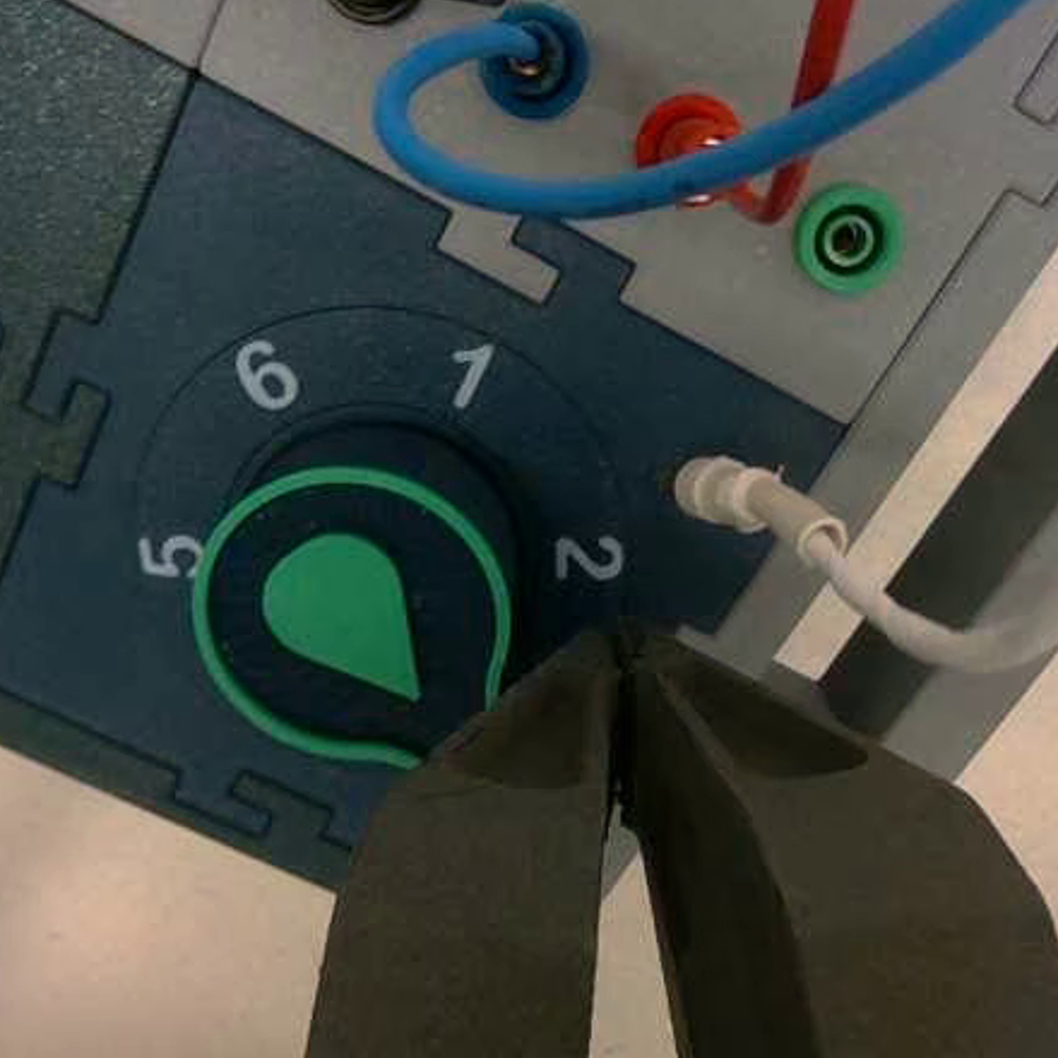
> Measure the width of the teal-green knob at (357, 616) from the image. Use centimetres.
~4.1 centimetres
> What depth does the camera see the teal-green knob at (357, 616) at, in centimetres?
~13.0 centimetres
